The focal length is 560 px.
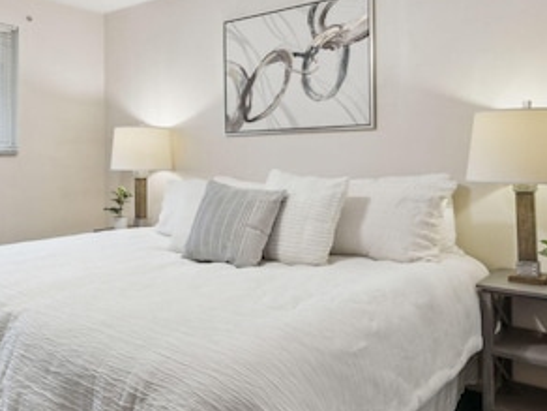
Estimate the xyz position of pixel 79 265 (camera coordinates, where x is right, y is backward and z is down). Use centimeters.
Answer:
(-79, -219, 24)

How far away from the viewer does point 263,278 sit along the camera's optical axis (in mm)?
2149

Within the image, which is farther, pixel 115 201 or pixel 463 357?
pixel 115 201

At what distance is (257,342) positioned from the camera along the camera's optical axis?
1.47m

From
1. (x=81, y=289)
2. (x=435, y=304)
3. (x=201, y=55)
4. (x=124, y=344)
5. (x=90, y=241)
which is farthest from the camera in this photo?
(x=201, y=55)

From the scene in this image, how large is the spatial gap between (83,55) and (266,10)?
1580mm

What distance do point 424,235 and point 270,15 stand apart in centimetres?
163

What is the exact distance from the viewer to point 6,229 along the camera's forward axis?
141 inches

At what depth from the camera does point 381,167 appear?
310 cm

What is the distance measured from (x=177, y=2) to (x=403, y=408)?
299 cm

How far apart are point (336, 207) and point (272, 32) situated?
1.35 meters

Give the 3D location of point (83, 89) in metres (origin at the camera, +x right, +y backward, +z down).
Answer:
(-1.48, -4.07, -0.90)

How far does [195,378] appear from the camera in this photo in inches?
51.6

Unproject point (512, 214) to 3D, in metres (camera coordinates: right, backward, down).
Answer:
(1.06, -2.78, 0.03)

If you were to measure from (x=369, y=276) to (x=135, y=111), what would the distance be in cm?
251

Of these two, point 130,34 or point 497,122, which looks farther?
point 130,34

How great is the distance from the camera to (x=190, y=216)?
2.80 metres

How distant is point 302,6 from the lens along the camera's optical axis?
3.24 meters

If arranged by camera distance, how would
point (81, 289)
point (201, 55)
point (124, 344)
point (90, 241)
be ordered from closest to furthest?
point (124, 344) < point (81, 289) < point (90, 241) < point (201, 55)

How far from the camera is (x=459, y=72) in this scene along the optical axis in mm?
2856

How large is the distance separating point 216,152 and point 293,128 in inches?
24.1

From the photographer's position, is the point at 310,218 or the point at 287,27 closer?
the point at 310,218

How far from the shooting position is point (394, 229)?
2.59m
